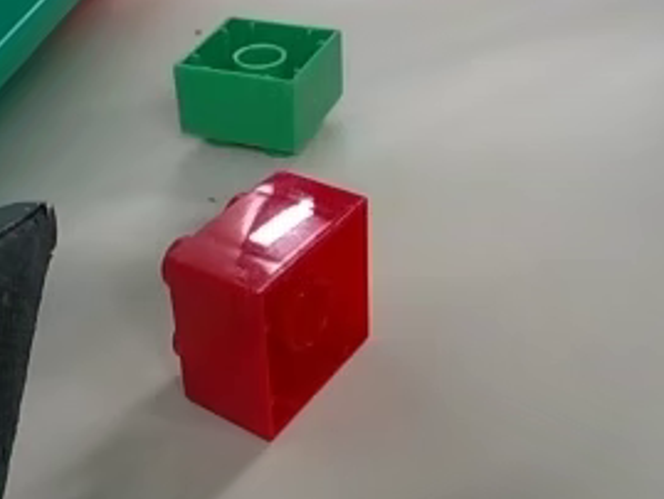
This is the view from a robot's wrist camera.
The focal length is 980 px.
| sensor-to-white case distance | not in view |
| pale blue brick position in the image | no pale blue brick visible |
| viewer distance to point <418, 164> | 239 mm |
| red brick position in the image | <265, 305> |
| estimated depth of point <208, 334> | 164 mm |
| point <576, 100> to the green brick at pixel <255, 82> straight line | 87 mm |
